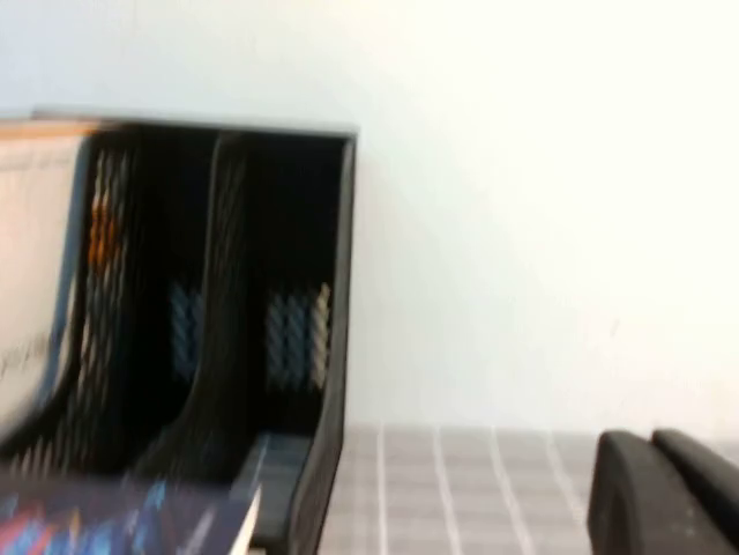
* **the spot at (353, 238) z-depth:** 23.1 inches
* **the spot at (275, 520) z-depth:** 13.5 inches
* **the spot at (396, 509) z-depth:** 20.0 inches
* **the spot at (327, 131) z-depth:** 21.8 inches
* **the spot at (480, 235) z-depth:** 23.2 inches
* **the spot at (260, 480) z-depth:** 21.0 inches
